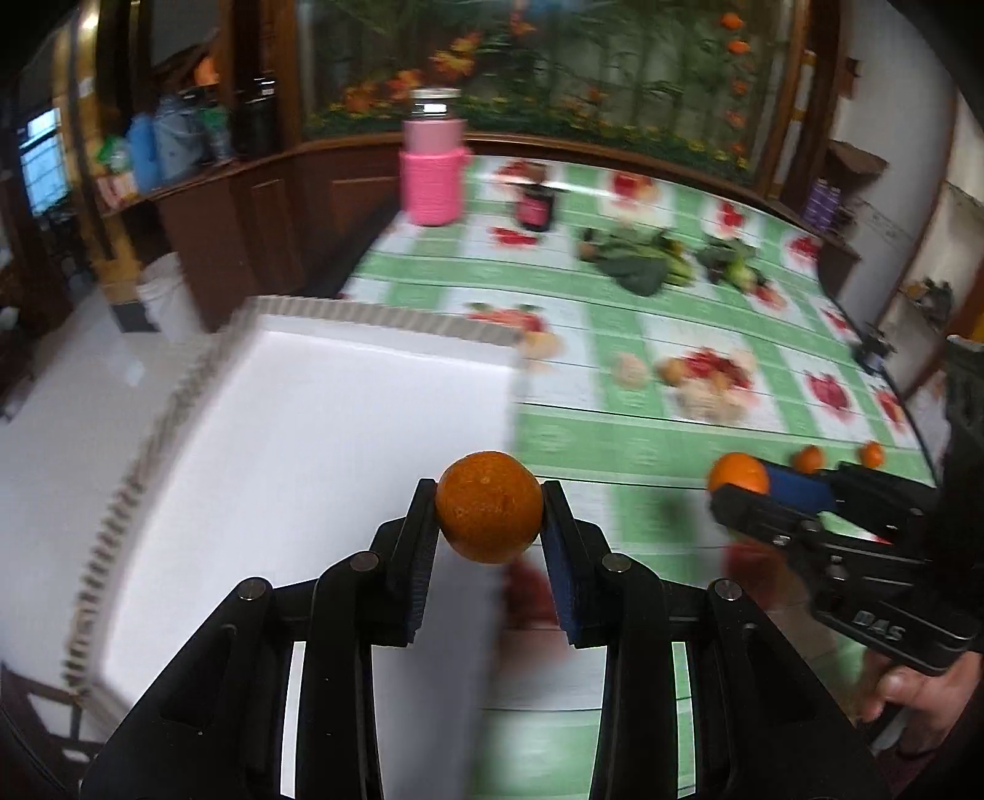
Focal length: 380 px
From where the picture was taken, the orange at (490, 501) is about 10.0 cm away.
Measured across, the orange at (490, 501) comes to 3.1 cm.
